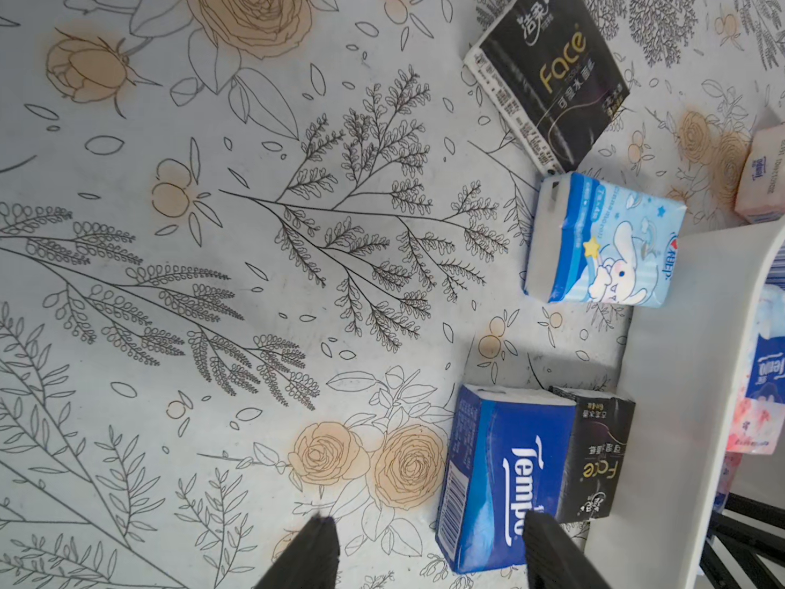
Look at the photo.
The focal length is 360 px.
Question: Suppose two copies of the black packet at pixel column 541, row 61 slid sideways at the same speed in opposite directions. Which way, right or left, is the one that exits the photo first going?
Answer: right

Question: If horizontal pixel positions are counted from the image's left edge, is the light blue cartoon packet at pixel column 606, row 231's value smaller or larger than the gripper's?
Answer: larger

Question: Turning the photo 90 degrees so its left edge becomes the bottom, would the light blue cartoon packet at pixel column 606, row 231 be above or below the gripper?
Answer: above

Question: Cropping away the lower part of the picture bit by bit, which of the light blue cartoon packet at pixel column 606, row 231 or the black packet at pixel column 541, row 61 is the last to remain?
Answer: the black packet

